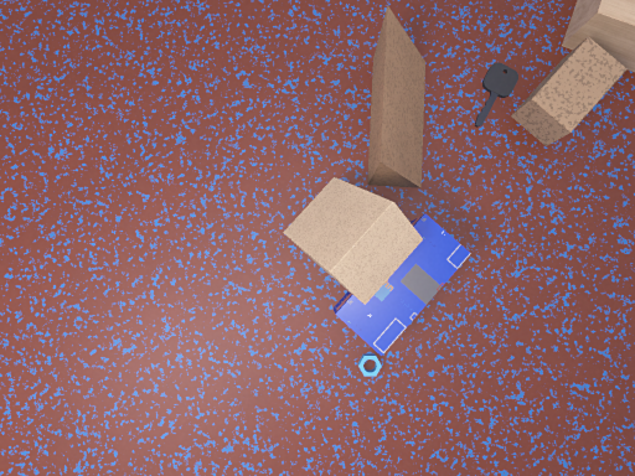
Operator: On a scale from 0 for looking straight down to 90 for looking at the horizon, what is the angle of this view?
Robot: 5°.
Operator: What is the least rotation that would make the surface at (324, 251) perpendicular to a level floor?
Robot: 36°.
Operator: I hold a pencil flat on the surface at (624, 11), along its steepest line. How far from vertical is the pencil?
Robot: 90°.
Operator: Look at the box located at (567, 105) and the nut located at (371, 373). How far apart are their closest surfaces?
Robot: 22.9cm.
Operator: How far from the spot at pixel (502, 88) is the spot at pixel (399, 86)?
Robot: 10.9cm.
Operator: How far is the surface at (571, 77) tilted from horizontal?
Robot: 0°.
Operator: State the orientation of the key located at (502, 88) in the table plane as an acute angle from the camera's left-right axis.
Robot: 62°.
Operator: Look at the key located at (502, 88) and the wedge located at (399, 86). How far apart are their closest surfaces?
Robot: 4.4cm.
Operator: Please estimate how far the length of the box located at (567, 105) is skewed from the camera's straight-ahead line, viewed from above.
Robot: 42°.
